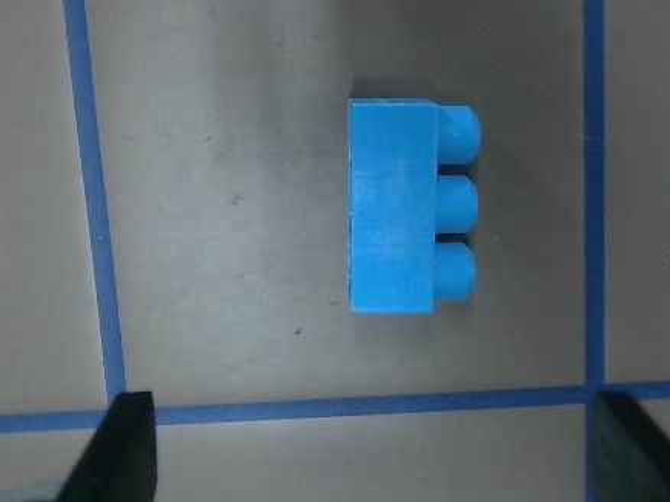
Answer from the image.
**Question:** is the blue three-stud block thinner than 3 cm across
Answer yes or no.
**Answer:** No

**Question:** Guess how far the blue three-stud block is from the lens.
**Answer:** 31.4 cm

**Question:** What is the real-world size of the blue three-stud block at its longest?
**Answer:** 9.5 cm

